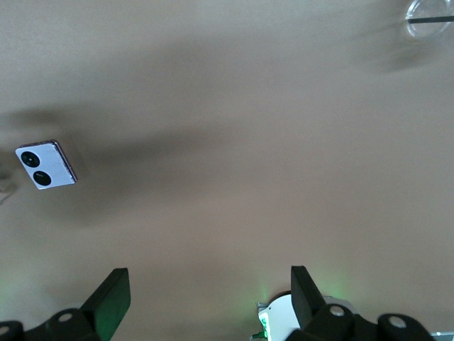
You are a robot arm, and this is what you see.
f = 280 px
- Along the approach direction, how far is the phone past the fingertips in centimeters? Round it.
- 32cm
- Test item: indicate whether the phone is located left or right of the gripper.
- Left
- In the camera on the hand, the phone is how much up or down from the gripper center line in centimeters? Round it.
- Up: 4cm
